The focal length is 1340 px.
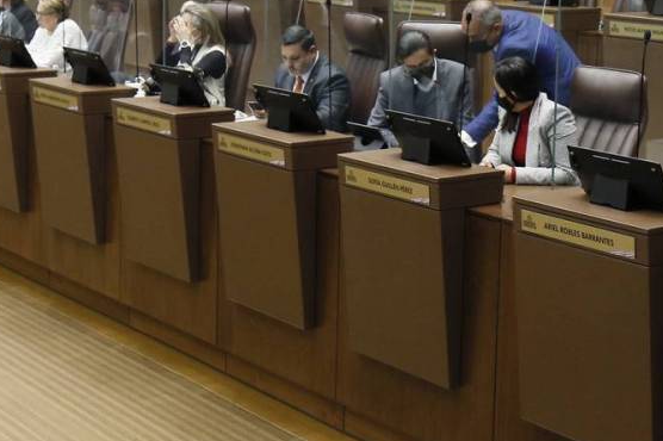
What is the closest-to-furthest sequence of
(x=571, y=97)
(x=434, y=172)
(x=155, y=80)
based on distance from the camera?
(x=434, y=172) → (x=571, y=97) → (x=155, y=80)

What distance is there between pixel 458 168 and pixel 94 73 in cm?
188

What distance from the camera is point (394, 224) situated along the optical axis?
338 cm

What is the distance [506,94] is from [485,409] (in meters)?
0.91

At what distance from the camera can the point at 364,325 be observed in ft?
11.7

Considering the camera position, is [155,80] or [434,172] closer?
[434,172]

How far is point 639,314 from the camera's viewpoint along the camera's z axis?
274 centimetres

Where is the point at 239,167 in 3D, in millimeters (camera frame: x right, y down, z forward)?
(-270, -156, 3926)

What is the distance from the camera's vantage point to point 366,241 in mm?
3485

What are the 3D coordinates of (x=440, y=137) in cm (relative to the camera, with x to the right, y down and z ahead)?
(28, -21, 337)

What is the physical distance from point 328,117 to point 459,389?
150 centimetres

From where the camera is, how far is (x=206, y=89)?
4899 mm

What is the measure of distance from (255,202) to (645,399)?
1.47 m

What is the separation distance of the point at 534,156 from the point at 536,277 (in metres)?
0.83

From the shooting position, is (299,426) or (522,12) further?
(522,12)

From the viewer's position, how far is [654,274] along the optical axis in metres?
2.70

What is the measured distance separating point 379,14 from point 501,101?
154 centimetres

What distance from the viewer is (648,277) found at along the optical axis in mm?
2701

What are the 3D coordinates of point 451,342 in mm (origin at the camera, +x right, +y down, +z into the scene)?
(296, 300, 3313)

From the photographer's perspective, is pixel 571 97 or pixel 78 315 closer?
pixel 571 97

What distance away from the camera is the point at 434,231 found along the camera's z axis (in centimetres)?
325

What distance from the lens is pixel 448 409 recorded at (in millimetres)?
3421

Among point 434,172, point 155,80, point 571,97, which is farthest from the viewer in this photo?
point 155,80
